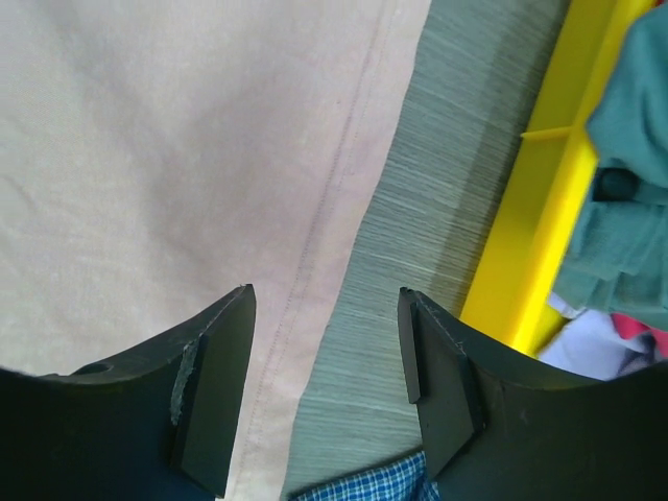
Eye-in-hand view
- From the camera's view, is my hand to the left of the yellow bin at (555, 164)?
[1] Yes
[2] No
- 1
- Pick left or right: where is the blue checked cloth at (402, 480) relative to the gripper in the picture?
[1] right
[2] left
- 1
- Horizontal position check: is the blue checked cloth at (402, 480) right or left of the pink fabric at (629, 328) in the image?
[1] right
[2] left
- 2
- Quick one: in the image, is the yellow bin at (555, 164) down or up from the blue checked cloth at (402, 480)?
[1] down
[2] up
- 2
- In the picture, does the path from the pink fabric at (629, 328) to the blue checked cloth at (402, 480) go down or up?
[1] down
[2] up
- 1
